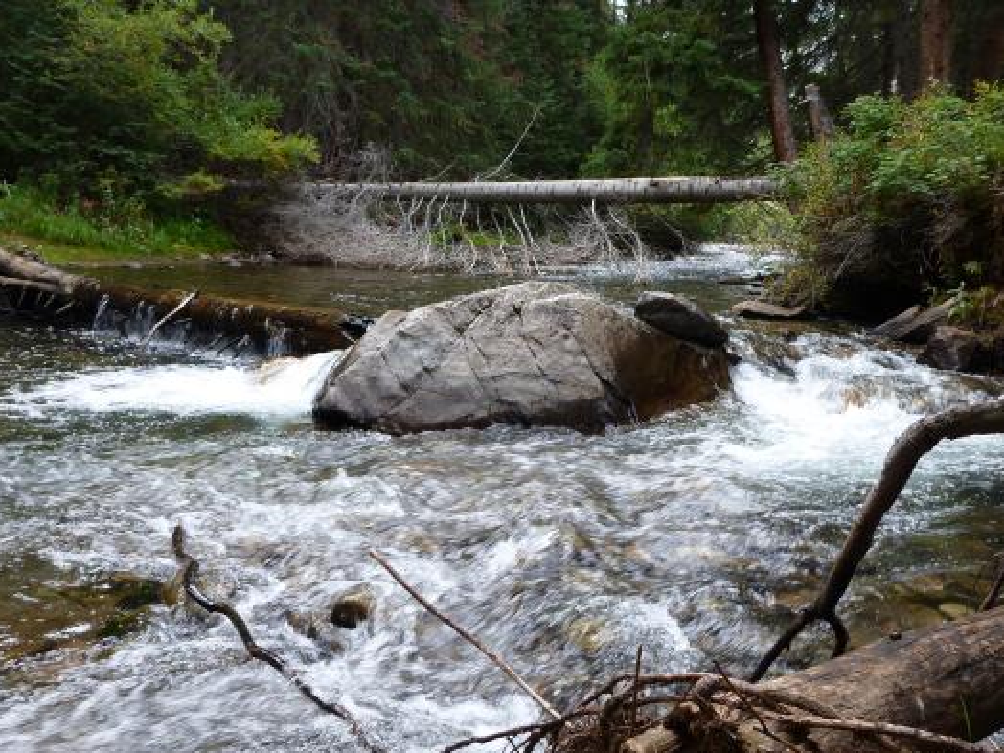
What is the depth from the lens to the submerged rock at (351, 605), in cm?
462.9
